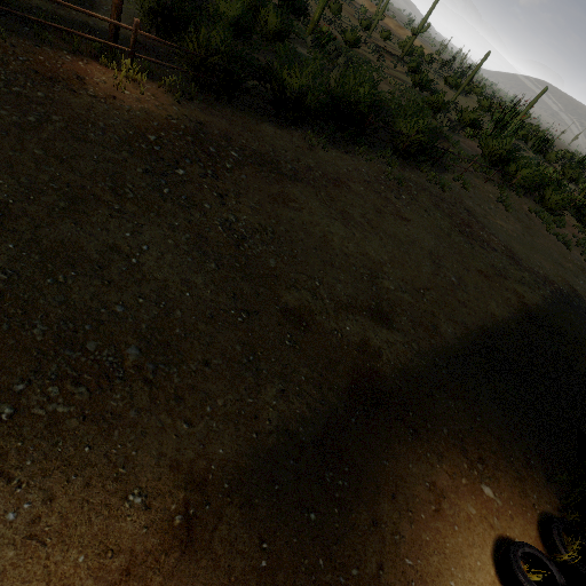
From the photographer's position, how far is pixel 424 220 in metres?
11.2

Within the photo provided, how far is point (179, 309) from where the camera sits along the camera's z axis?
14.6 ft

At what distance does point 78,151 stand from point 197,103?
447 cm

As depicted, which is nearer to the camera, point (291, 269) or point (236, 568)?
point (236, 568)

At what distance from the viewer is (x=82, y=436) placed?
3066mm

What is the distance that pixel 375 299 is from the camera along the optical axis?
6824 millimetres

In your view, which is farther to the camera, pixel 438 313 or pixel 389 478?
pixel 438 313

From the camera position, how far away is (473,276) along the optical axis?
9.83 m

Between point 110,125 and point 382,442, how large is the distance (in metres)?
6.80

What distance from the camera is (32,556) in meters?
2.42

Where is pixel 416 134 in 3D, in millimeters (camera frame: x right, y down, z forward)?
(4749, -6075, 14950)

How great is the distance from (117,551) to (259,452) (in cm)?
152

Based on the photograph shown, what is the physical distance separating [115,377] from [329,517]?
2.60 meters

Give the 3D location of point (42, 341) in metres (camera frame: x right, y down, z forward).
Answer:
(-2.42, 0.48, 3.41)

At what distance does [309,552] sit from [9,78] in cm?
829

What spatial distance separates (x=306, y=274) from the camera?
6.29m

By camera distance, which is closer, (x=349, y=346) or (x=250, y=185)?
(x=349, y=346)

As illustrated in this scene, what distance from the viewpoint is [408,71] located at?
45948mm

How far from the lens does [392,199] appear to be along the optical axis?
11.1 metres

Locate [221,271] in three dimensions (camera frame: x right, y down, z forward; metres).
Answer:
(-1.04, -0.28, 5.28)

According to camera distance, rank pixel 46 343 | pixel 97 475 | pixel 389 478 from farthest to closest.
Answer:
pixel 389 478 → pixel 46 343 → pixel 97 475

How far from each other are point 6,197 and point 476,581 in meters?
7.05

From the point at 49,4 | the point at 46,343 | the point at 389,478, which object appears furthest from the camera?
the point at 49,4
